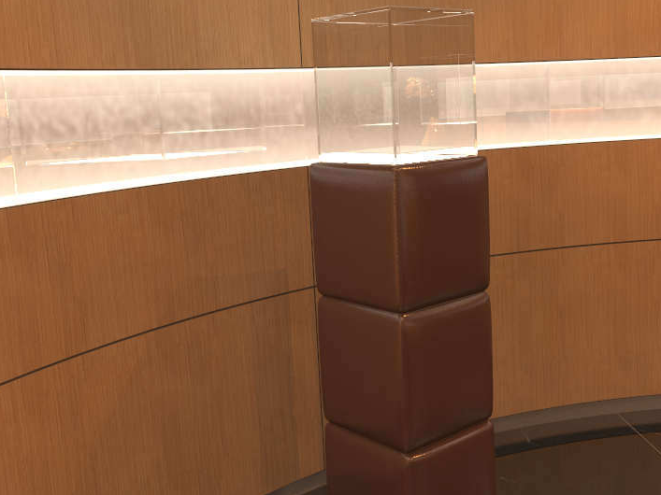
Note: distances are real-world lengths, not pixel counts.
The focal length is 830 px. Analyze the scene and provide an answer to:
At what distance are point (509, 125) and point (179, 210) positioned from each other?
1.72 meters

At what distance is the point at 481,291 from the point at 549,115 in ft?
4.56

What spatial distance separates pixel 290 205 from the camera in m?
3.42

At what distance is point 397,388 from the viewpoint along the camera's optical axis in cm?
276

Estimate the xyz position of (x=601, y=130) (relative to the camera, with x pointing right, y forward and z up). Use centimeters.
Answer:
(134, 405, 58)

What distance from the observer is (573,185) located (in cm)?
407

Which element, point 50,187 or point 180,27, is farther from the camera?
point 180,27

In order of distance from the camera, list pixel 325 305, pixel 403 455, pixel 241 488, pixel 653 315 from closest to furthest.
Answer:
1. pixel 403 455
2. pixel 325 305
3. pixel 241 488
4. pixel 653 315

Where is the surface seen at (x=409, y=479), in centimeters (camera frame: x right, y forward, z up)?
(27, 281, -78)

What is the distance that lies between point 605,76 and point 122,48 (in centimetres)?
238

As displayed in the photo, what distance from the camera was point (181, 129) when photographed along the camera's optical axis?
303 cm

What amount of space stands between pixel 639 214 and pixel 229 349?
2.22m

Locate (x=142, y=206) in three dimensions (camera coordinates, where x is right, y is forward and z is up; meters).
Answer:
(-0.66, 2.93, 0.14)

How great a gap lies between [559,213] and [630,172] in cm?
43

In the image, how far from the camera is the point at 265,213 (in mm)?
3346

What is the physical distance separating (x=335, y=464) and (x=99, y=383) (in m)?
0.91

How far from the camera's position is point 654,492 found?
11.5ft

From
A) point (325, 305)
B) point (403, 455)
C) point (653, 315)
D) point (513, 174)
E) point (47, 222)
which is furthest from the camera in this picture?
point (653, 315)

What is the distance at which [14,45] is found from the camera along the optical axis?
2475 mm

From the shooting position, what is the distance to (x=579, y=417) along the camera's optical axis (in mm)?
4349

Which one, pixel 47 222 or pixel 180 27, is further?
pixel 180 27

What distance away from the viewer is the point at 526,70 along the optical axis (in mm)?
3914

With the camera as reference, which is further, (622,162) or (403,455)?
(622,162)
